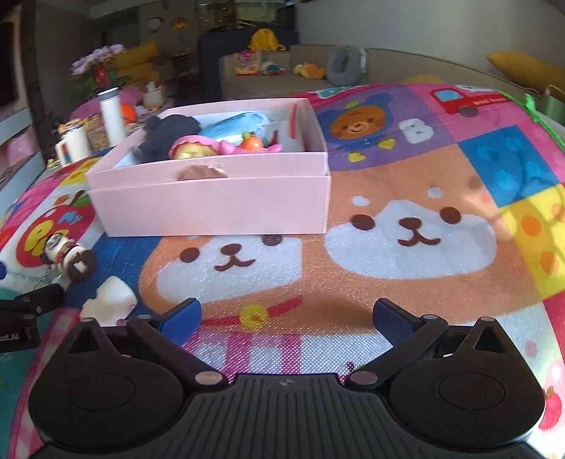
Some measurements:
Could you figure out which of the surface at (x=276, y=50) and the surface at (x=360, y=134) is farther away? The surface at (x=276, y=50).
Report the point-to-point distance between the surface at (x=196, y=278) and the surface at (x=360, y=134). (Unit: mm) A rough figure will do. 287 millimeters.
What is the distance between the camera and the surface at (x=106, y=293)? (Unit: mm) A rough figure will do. 140 millimeters.
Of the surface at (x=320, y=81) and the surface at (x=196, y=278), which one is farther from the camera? The surface at (x=320, y=81).
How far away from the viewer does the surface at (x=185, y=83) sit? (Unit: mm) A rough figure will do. 3346 millimeters.
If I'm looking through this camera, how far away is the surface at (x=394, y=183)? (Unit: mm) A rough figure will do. 265 millimeters.
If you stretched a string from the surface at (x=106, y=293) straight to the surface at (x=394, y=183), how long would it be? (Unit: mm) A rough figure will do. 283 millimeters.
